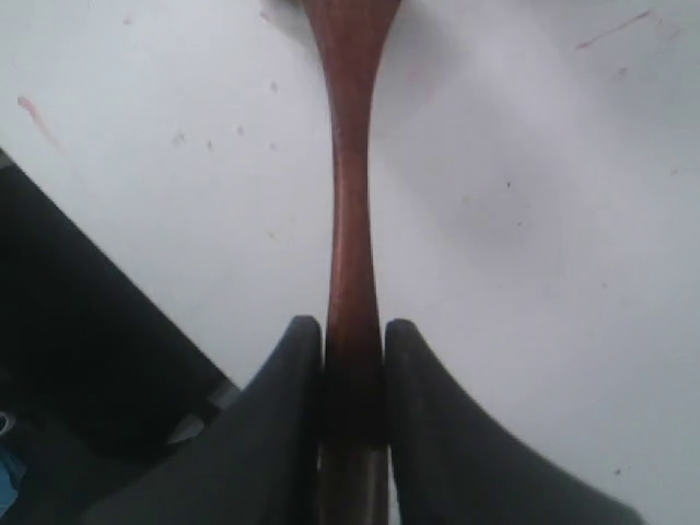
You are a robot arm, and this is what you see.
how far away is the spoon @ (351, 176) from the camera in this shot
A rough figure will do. 5 in
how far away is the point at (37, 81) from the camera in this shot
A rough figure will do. 13 in
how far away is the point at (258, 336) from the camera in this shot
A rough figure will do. 13 in
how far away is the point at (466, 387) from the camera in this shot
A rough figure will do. 13 in
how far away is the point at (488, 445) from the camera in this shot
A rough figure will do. 3 in
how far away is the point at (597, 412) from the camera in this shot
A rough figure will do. 12 in
